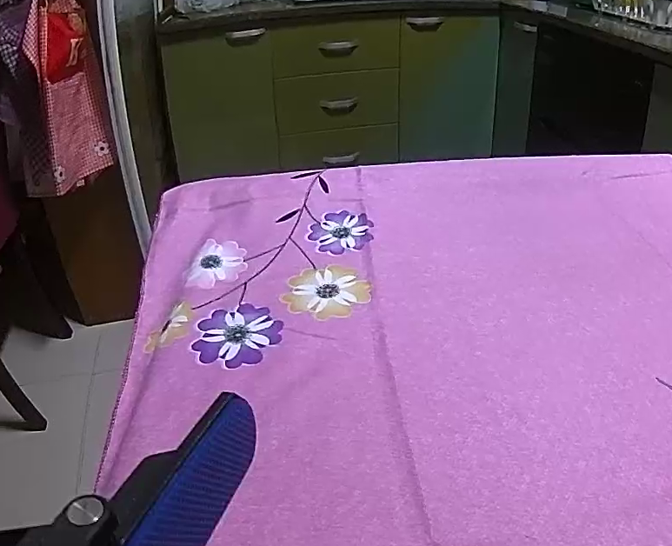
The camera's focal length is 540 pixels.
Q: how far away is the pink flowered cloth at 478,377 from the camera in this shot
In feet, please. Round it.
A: 1 foot
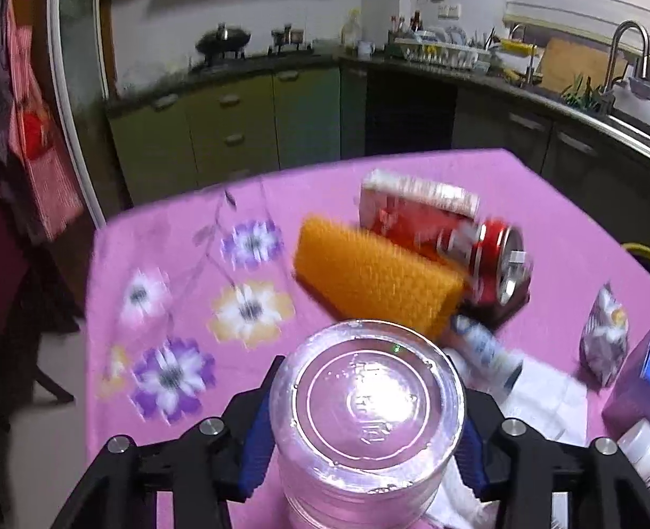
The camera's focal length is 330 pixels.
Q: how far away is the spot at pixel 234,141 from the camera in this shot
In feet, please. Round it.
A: 5 feet
